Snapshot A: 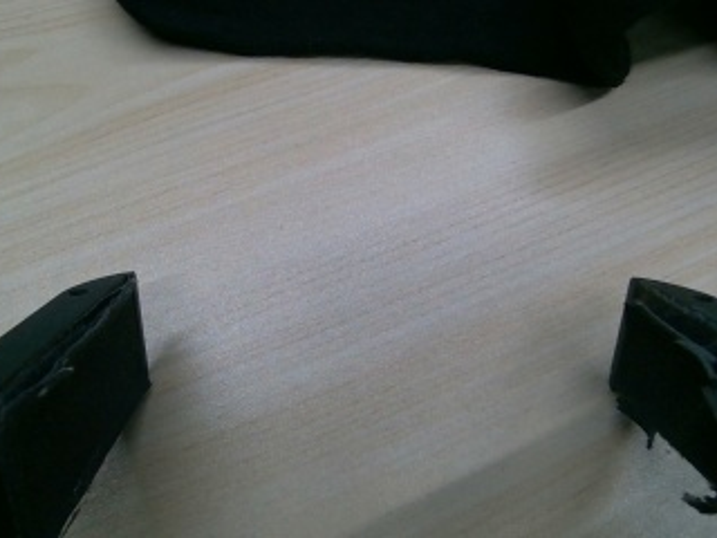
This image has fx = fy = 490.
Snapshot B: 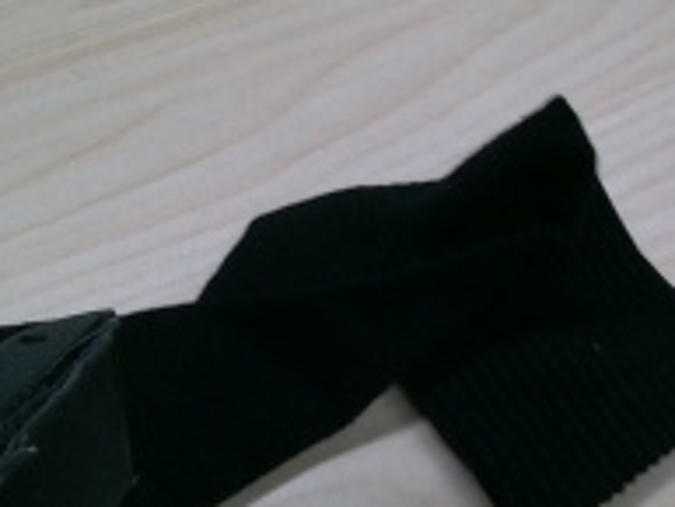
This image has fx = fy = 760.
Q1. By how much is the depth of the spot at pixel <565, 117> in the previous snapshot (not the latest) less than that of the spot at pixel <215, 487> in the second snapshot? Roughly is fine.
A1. 3 centimeters

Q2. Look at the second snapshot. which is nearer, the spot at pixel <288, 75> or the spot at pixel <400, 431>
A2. the spot at pixel <400, 431>

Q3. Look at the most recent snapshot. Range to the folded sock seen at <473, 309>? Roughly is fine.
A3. 17 centimeters

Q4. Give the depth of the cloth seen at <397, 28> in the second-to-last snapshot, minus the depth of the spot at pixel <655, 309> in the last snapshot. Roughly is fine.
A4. -3 centimeters

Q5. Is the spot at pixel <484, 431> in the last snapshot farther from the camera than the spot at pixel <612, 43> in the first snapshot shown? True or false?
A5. true

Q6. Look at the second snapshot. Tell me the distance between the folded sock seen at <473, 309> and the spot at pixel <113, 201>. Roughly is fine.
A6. 10 centimeters

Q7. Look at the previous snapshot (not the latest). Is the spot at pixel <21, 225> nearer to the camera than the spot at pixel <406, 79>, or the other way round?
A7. the spot at pixel <21, 225>

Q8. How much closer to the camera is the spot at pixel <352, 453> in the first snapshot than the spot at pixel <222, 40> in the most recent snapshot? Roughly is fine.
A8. 14 centimeters

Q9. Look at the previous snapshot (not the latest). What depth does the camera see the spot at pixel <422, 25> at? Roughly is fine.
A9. 14 centimeters

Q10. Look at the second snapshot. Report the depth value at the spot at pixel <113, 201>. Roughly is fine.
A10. 20 centimeters

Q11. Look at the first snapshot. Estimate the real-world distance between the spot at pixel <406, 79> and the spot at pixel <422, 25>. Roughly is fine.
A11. 2 centimeters

